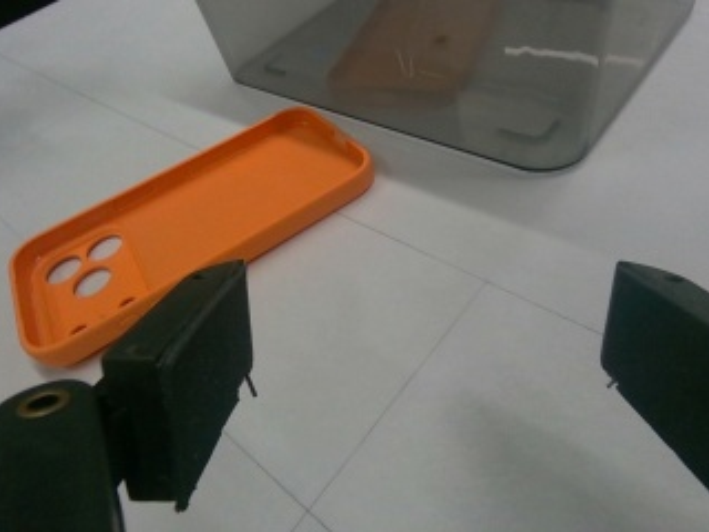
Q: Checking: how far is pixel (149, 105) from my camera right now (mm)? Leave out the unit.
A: 314
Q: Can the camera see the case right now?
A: yes
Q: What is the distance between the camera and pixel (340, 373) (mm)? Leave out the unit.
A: 158
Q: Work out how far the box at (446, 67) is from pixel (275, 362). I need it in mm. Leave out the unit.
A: 129
